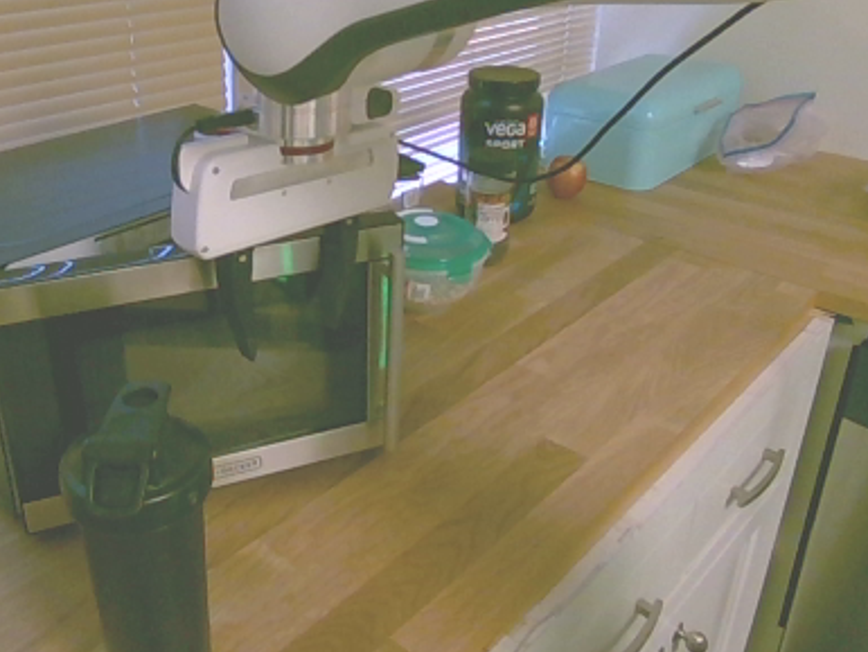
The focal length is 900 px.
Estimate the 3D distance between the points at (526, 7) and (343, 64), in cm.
10.0
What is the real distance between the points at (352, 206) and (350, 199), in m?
0.007
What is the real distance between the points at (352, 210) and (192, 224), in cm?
15.0
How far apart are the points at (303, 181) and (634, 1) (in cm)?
29.8
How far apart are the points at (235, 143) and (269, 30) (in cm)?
15.3
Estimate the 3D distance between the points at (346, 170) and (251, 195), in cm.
9.2
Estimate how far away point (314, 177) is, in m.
0.671
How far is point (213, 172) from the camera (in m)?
0.605
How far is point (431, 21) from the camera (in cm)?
43.7
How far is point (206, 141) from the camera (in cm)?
61.1
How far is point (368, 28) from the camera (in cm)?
45.4
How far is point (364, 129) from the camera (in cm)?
67.6
